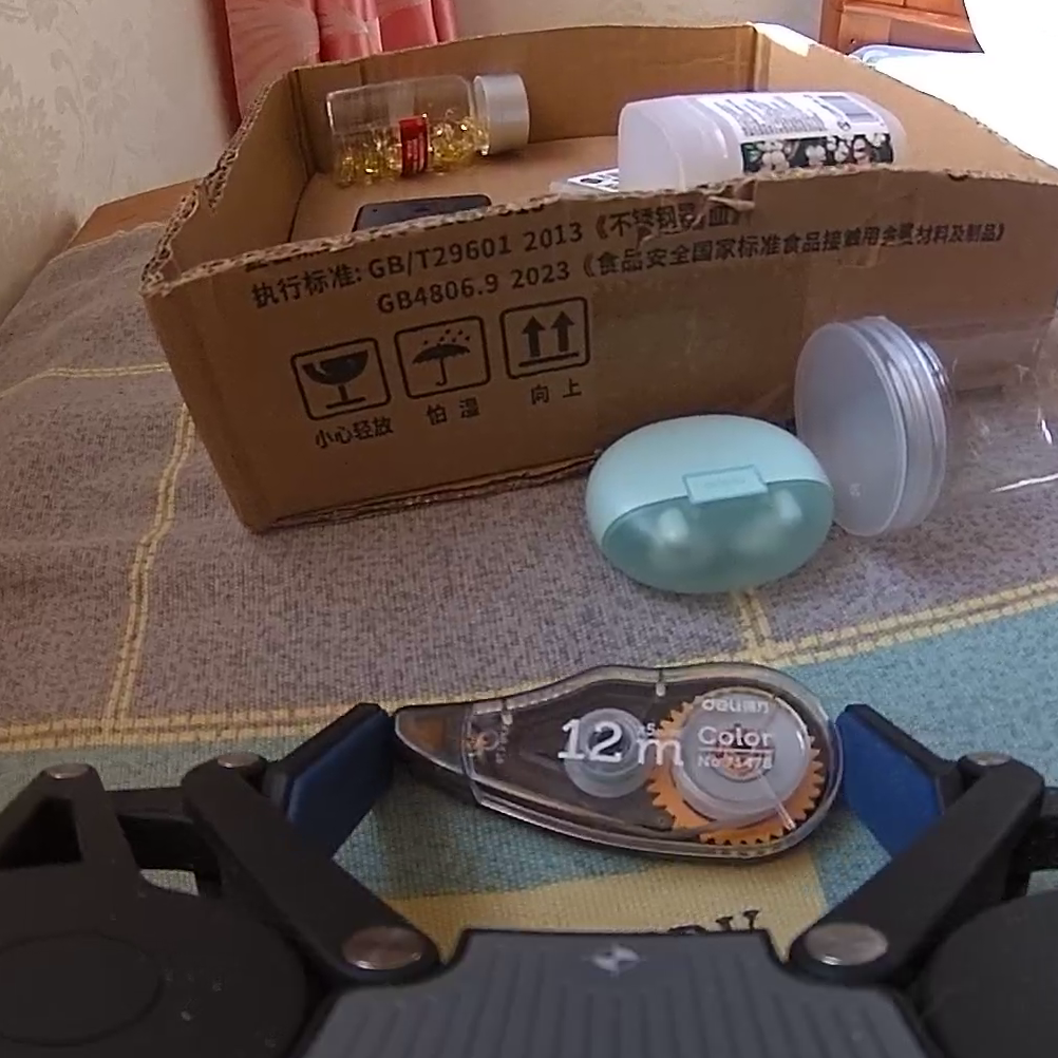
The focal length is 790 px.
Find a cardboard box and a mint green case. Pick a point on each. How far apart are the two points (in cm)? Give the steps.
Cardboard box: pixel (582, 286), depth ≈ 16.9 cm
Mint green case: pixel (709, 508), depth ≈ 17.3 cm
Gap across the image ≈ 5.7 cm
Depth gap = 17.3 − 16.9 = 0.4 cm
Straight-line distance = √(gap across the image² + depth gap²) = √(5.7² + 0.4²) = 5.7 cm
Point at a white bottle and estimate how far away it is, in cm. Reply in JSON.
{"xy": [761, 133], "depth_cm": 19.6}
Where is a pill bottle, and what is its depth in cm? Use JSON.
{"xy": [423, 123], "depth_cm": 30.9}
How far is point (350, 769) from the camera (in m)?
0.121
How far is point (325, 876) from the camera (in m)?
0.070
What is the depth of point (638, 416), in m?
0.201
